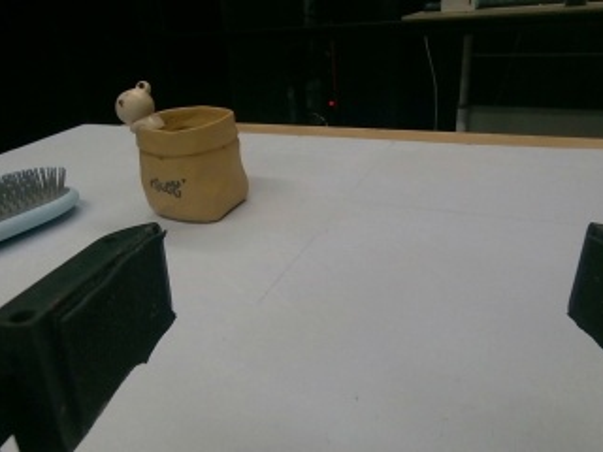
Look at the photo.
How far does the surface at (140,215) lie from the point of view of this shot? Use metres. Approx. 0.37 m.
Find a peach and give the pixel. Peach not found.
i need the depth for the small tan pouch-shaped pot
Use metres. Approx. 0.31 m.
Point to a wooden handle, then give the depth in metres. Not found.
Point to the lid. Not in frame.
